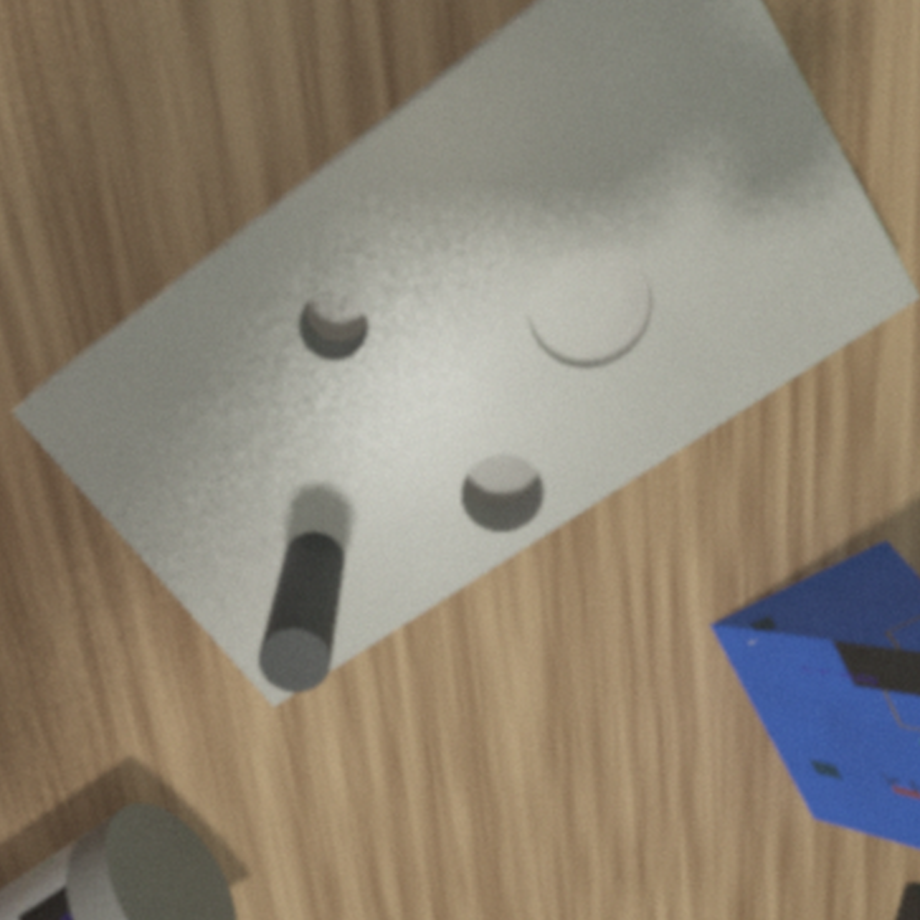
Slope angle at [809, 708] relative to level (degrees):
52
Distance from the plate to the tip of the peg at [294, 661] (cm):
5.2
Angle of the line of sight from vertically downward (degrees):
20
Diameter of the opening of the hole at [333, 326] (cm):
1.6
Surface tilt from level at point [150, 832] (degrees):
90
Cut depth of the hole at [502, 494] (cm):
1.7
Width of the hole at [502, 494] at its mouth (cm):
2.0
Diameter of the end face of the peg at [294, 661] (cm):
1.5
